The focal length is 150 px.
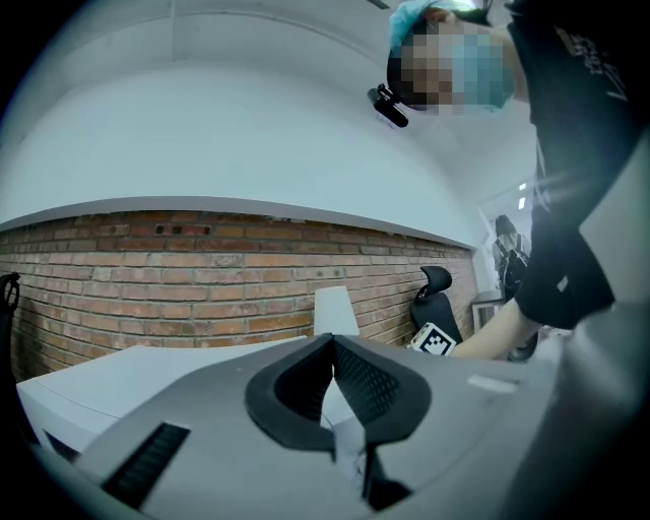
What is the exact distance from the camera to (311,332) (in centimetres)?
56.8

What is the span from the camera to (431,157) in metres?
1.831

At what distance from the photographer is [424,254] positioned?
3.647 ft

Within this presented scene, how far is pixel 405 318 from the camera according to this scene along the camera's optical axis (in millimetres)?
831

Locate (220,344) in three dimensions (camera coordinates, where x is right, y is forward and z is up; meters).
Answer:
(-0.359, 0.414, -0.289)

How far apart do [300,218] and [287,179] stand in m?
0.169

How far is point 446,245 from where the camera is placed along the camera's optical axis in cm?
141.7

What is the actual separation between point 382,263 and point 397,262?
145 millimetres

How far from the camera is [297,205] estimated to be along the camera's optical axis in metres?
0.535

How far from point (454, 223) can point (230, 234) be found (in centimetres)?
197.2

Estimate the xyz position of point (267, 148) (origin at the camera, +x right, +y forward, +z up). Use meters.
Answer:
(-0.253, 0.539, 0.465)

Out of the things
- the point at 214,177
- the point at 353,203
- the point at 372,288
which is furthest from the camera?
the point at 372,288

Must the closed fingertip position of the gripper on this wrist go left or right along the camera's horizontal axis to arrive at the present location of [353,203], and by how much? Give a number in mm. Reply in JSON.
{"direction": "right", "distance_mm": 112}

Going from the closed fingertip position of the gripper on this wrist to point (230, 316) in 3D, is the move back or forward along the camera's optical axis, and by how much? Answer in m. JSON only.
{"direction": "forward", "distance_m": 0.346}

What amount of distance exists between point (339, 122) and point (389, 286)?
1.159 m

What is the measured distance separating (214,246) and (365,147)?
3.487 feet

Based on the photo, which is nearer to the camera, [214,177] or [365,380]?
[365,380]

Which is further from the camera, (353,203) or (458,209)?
(458,209)

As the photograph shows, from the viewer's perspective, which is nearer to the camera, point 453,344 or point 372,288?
point 453,344

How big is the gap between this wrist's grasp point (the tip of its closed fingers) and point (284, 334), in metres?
0.498

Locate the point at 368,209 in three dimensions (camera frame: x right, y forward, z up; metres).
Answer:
(0.195, 0.708, 0.239)

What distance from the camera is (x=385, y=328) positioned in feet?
2.431

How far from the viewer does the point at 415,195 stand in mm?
1040

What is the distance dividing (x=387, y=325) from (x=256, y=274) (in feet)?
2.261

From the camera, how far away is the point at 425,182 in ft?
4.134

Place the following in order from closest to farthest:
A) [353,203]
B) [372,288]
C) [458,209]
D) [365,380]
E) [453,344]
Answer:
[365,380], [453,344], [353,203], [372,288], [458,209]

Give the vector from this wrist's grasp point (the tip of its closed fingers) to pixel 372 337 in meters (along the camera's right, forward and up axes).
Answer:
(0.210, 0.580, -0.334)
